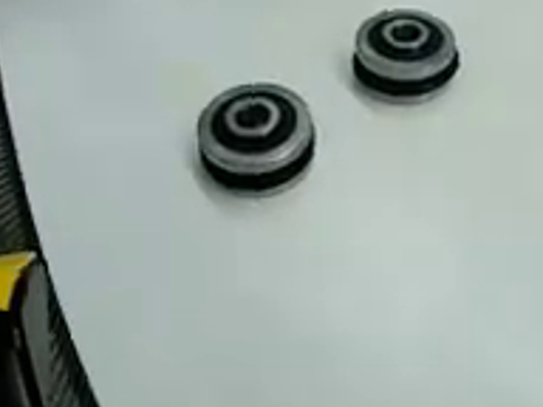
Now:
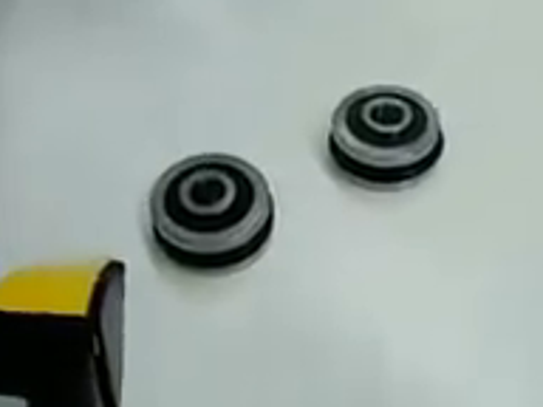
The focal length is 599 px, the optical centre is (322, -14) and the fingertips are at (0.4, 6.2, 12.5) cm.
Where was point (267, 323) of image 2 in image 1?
[314, 239]
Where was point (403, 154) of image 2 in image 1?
[423, 67]
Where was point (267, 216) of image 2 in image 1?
[309, 136]
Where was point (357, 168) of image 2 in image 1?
[380, 83]
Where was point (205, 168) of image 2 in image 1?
[249, 96]
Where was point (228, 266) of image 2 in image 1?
[276, 186]
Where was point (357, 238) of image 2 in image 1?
[387, 150]
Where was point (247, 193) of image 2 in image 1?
[290, 116]
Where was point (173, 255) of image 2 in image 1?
[221, 179]
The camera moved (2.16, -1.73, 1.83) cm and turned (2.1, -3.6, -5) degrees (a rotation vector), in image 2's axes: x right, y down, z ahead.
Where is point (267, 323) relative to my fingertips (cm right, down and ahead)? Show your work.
In image 1: (314, 239)
Lens distortion: too large to triangulate
Depth by eye ~ 16.9 cm
Right of the camera ~ -1.8 cm
Down from the camera ~ 10.8 cm
From the fingertips = (right, down, depth) - fingertips = (-1.8, 10.8, 16.9) - (0.4, 6.2, 12.5) = (-2.2, 4.6, 4.4) cm
Between the fingers? no
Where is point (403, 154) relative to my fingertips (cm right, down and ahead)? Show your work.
In image 1: (423, 67)
Lens distortion: too large to triangulate
Depth by eye ~ 21.3 cm
Right of the camera ~ 2.9 cm
Down from the camera ~ 6.2 cm
From the fingertips = (right, down, depth) - fingertips = (2.9, 6.2, 21.3) - (0.4, 6.2, 12.5) = (2.5, 0.0, 8.8) cm
Between the fingers? no
